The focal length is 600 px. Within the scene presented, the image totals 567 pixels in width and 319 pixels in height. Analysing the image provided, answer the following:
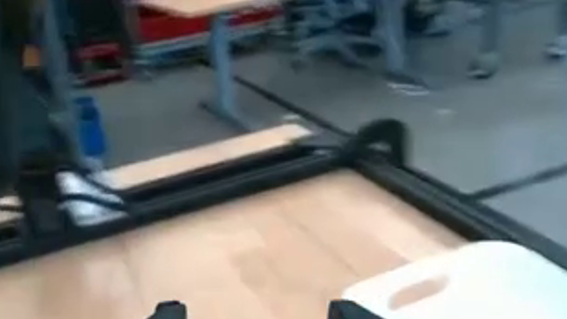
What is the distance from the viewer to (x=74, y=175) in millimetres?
668

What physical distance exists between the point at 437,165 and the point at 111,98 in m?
2.362

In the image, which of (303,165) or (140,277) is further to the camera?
(303,165)

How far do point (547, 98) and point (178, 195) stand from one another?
3.051m

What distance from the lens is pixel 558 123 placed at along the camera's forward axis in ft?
9.888

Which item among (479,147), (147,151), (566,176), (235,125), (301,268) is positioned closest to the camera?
(301,268)

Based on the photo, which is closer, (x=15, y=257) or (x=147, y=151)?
(x=15, y=257)

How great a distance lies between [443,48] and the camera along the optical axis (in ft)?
14.226

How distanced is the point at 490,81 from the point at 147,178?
324.5 centimetres

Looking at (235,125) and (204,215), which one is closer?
(204,215)

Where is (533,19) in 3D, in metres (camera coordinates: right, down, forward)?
(1.803, -1.011, 4.796)

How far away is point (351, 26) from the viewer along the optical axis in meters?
4.354

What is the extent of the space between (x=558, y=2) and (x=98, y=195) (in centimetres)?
394.6

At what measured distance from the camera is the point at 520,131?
2961 mm

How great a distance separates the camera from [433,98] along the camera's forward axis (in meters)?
3.493

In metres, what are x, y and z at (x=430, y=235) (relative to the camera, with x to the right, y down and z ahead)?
(0.138, 0.075, 0.592)

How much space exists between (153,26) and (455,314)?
4104mm

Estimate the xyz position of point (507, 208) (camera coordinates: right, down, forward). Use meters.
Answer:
(0.810, 0.187, 2.310)

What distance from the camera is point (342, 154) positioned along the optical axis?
0.740 metres

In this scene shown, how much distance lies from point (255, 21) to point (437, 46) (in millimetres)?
1363

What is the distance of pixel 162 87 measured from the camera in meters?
4.188

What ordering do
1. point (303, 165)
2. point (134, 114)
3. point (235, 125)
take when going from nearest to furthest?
point (303, 165), point (235, 125), point (134, 114)

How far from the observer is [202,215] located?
66.0 centimetres
